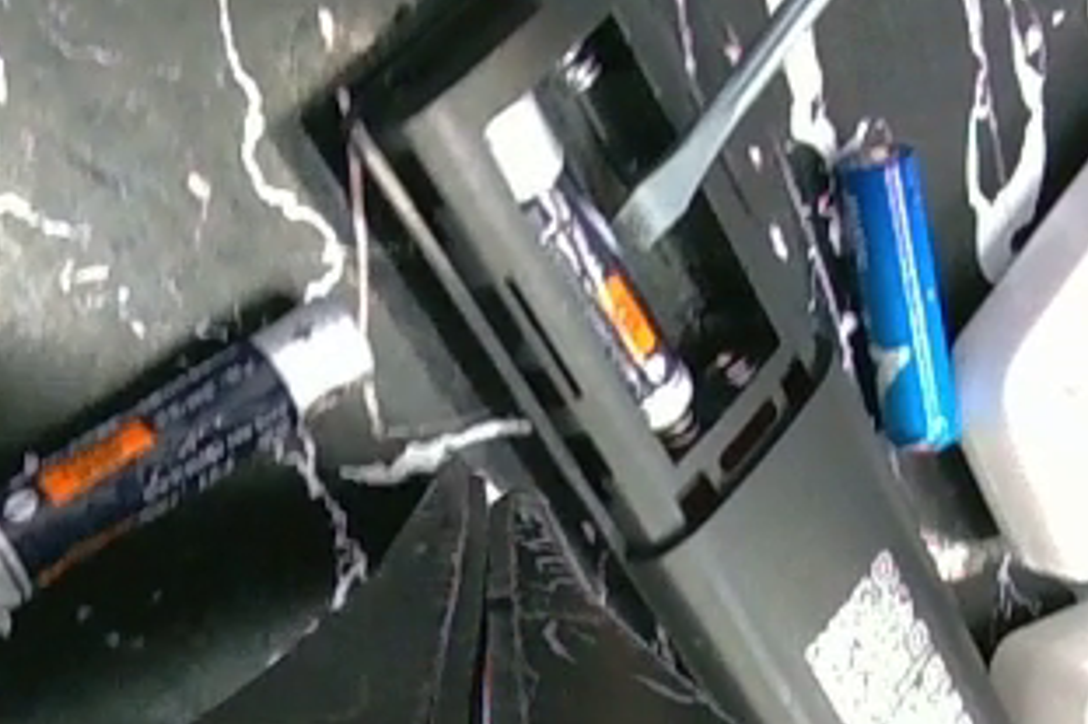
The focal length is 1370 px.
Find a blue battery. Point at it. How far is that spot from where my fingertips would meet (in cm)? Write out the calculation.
Where the fingertips would meet: pixel (480, 515), depth ≈ 14.9 cm
Blue battery: pixel (893, 253), depth ≈ 18.0 cm
Ahead = object depth - fingertip depth = 18.0 - 14.9 = 3.1 cm
Right of the fingertips ≈ 5.4 cm
Down from the fingertips ≈ -3.0 cm
Distance = √(ahead² + right² + down²) = √(3.1² + 5.4² + (-3.0)²) = 6.9 cm
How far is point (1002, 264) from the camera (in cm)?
20.8
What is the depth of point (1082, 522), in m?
0.202
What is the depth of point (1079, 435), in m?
0.193
